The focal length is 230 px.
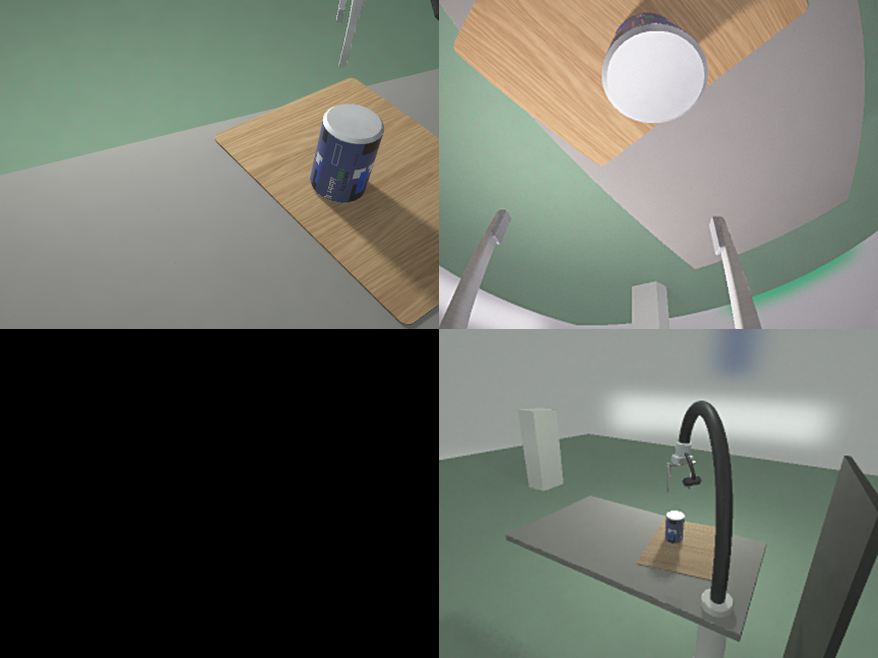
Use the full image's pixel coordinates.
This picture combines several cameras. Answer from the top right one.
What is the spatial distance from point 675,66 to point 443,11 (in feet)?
3.67

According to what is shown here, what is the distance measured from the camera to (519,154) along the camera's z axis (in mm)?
1042

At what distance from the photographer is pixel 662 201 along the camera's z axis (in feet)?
1.34

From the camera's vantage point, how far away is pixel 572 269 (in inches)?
78.62

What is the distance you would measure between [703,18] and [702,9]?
1.1 cm

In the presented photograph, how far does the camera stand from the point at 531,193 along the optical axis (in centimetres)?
123.9

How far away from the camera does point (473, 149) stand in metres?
0.99

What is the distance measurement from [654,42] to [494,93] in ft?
3.32

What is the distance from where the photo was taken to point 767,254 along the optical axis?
218.1 centimetres

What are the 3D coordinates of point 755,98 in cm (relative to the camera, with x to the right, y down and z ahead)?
(13.3, -8.7, 28.7)

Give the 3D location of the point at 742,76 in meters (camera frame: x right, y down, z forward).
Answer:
(0.108, -0.108, 0.265)

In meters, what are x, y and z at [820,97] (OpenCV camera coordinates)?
(0.258, -0.098, 0.292)

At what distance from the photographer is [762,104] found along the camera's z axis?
294mm

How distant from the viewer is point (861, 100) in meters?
0.30

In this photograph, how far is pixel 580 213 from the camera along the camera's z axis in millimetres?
1392
